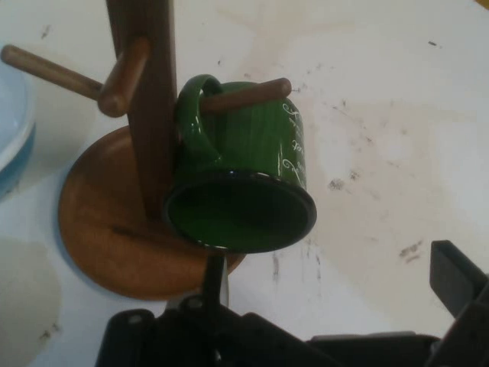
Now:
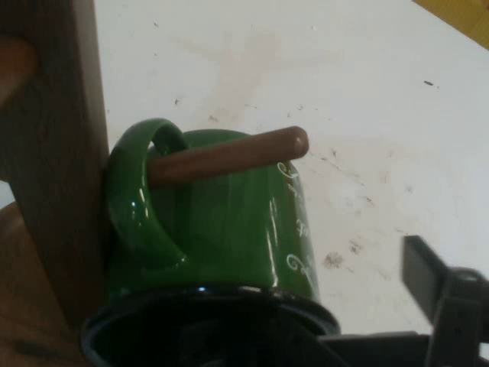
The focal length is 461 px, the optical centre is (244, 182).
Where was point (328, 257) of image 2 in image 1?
[333, 182]
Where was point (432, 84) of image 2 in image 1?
[436, 44]
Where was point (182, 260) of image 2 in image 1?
[219, 158]
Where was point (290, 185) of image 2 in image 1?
[291, 118]
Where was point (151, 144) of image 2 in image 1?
[201, 91]
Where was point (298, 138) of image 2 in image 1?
[284, 85]
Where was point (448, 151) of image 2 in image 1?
[441, 102]
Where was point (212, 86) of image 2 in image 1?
[248, 49]
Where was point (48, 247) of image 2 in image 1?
[142, 153]
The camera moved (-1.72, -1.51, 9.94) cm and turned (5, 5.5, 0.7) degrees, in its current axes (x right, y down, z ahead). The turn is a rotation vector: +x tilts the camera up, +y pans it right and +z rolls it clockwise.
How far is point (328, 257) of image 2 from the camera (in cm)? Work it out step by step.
Same point in image 1: (333, 182)
Lens distortion: small
Without the rotation = (333, 182) rotated by (-5, -5.5, -0.7) degrees = (288, 221)
Shift in x = 288 - 328 = -40 px
Pixels from centre = 288 - 244 = 44 px
Depth = (focal length * move right - pixels from centre * move ahead) / shift = (461 * (-1.72) - 44 * 9.94) / (-40) = (-792.92 - 437.36) / (-40) = -1230.28 / (-40) = 30.8 cm
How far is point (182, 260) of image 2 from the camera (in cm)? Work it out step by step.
Same point in image 1: (219, 158)
Lens distortion: small
Without the rotation = (219, 158) rotated by (-5, -5.5, -0.7) degrees = (174, 199)
Shift in y = 199 - 260 = -61 px
Pixels from centre = 199 - 182 = 17 px
Depth = (focal length * move down - pixels from centre * move ahead) / shift = (461 * (-1.51) - 17 * 9.94) / (-61) = (-696.11 - 168.98) / (-61) = -865.09 / (-61) = 14.2 cm
